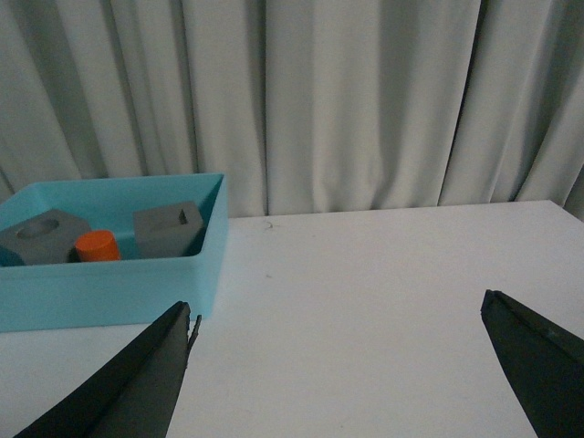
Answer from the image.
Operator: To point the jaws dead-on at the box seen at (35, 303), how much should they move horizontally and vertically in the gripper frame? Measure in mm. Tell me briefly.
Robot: Go 305 mm left and 218 mm down.
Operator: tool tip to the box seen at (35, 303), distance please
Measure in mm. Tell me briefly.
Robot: 443 mm from the fingertips.
